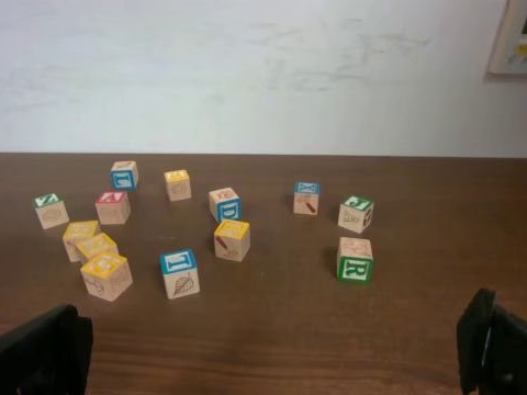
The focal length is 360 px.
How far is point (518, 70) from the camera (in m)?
0.542
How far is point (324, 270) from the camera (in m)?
0.363
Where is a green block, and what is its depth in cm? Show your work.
Location: (355, 269)
Edge pixels: (340, 268), (372, 270)
Size in pixels = sqrt((372 - 340)^2 + (270 - 268)^2) = 32 px
Physical size: about 3.0 cm
Depth = focal length * physical size / size in pixels = 360 * 3.0 / 32 = 33.8 cm
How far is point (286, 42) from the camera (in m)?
0.539
